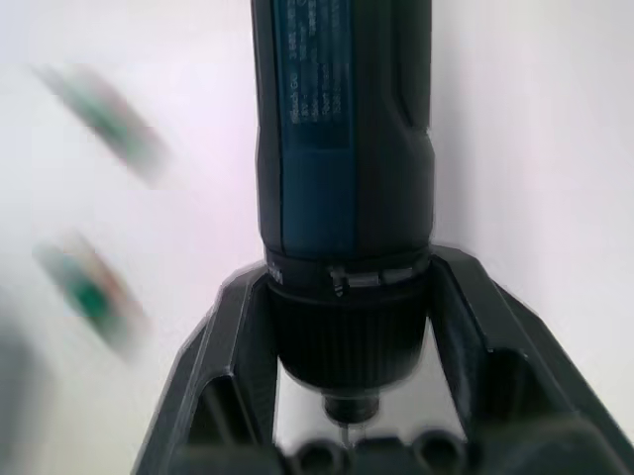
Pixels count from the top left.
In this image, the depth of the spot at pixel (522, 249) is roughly 5 inches.
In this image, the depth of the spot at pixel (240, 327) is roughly 3 inches.
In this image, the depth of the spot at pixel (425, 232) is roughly 3 inches.
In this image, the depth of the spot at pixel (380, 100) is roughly 3 inches.
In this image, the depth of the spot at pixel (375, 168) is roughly 3 inches.
